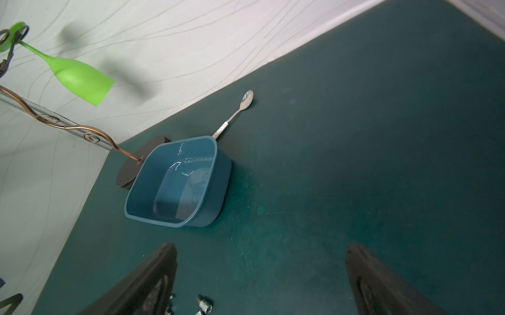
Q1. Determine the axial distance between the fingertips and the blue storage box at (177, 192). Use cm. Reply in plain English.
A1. Approx. 27.8 centimetres.

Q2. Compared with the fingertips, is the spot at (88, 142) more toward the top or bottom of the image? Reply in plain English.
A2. The spot at (88, 142) is closer to the top edge than the fingertips.

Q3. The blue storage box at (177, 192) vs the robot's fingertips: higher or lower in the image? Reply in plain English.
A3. The blue storage box at (177, 192) is higher in the image.

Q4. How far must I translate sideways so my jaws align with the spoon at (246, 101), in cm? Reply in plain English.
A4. Close to 2.6 centimetres to the left.

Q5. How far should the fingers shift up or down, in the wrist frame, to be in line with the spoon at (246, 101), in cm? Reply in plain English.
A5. It's 0.2 centimetres up.

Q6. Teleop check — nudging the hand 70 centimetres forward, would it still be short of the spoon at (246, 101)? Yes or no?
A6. no

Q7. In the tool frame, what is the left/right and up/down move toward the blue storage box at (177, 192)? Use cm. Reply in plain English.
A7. Aligning the claw with the blue storage box at (177, 192) in the gripper frame takes 18.8 centimetres to the left and 17.5 centimetres down.

